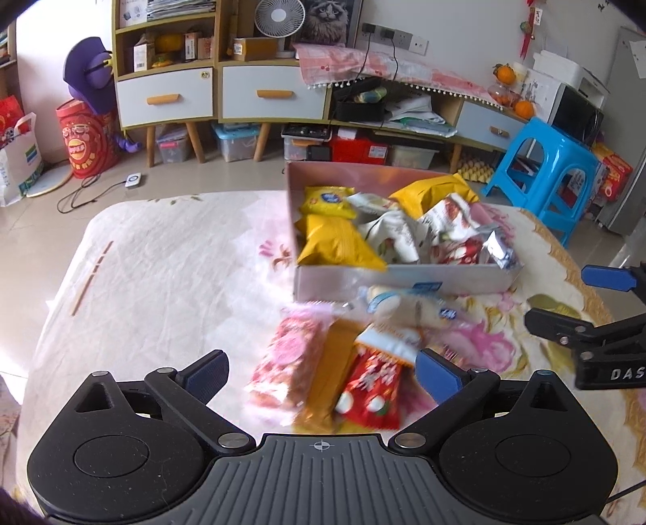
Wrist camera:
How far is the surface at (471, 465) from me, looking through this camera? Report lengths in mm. 48
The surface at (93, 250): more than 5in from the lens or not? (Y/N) Y
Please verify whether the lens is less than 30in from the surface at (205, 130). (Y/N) N
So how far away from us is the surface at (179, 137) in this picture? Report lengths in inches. 38.3
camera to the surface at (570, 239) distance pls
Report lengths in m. 1.130
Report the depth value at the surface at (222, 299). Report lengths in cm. 27.0
